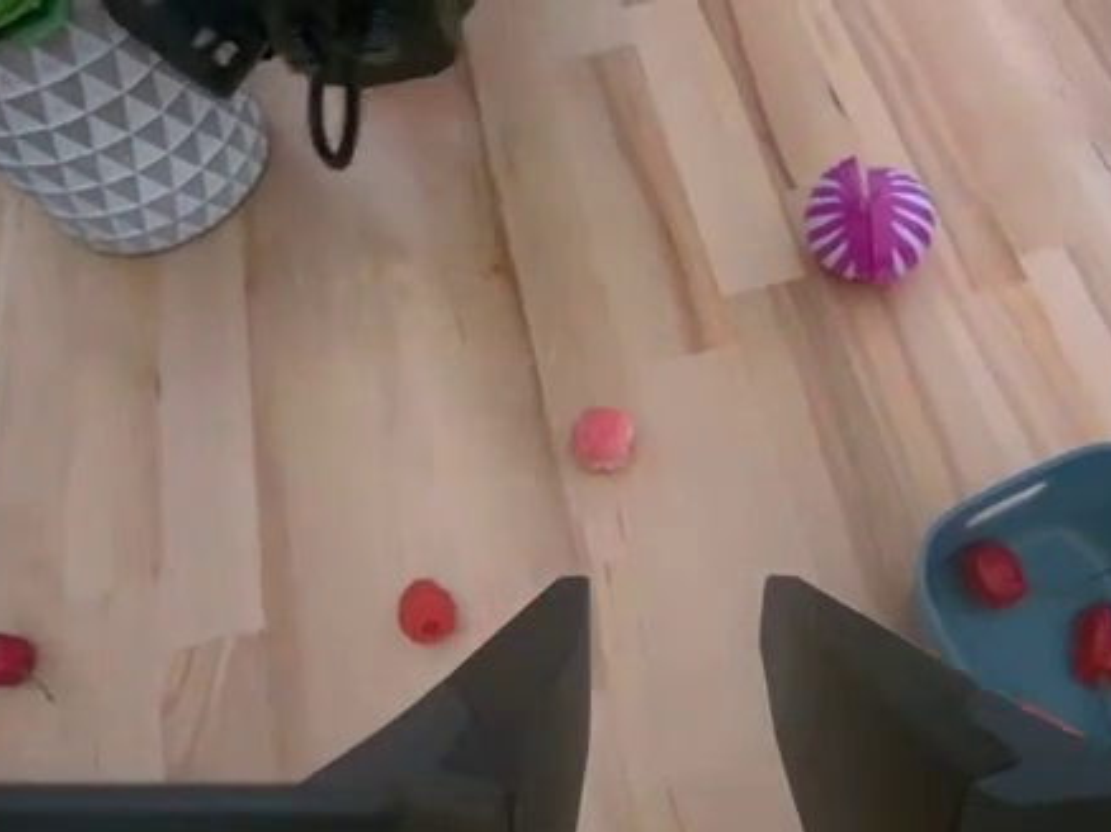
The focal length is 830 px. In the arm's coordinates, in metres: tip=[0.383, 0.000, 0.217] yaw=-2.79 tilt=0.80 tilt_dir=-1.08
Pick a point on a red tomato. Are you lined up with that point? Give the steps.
Red tomato: pixel (990, 566)
Going straight down, the gripper lands at: (725, 754)
Gap right in the image ≈ 0.105 m
Gap up in the image ≈ 0.065 m
Image right, in the arm's axes = (cos(yaw), sin(yaw)) = (cos(-2.79), sin(-2.79)) = (-0.939, -0.344)
Image up, in the arm's axes = (-sin(yaw), cos(yaw)) = (0.344, -0.939)
Move = gap right * image right + gap up * image up = 0.105 * (-0.939, -0.344) + 0.065 * (0.344, -0.939) = (-0.076, -0.097) m
Goal = tip + move = (0.383, 0.000) + (-0.076, -0.097) = (0.307, -0.097) m
Length of the move = sqrt((-0.076)^2 + (-0.097)^2) = 0.123 m
Lined up (within 0.02 m)? 0.123 >= 0.02, so no
